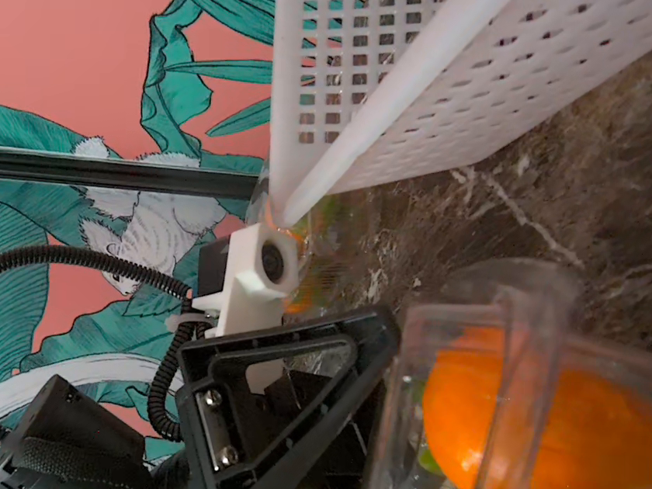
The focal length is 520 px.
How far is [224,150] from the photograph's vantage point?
79.7 cm

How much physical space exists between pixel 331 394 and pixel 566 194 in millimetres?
148

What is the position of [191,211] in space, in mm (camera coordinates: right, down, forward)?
(-226, -51, 859)

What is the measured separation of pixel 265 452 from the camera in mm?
161

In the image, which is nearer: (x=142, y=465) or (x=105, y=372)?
(x=142, y=465)

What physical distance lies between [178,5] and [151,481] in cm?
45.9

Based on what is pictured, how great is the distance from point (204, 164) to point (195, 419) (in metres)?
0.71

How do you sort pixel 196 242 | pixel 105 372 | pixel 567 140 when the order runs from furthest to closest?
pixel 196 242 → pixel 105 372 → pixel 567 140

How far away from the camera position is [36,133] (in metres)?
0.72

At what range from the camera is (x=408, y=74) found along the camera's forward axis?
0.16 metres

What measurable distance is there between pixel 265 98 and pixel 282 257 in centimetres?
46.9

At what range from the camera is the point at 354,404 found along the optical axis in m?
0.16

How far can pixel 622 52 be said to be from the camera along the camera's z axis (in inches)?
8.54

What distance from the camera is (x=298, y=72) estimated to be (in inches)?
12.65

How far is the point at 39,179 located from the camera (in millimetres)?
783

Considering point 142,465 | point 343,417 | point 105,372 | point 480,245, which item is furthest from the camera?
point 105,372

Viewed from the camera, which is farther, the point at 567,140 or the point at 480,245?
the point at 480,245

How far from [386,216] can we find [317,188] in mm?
200

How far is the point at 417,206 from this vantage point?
0.38m

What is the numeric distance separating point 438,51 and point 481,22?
0.01 m

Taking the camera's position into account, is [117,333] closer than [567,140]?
No

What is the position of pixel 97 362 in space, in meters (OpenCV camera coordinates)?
(-0.348, 0.166, 0.732)

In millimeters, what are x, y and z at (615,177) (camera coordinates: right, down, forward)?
(104, -20, 239)
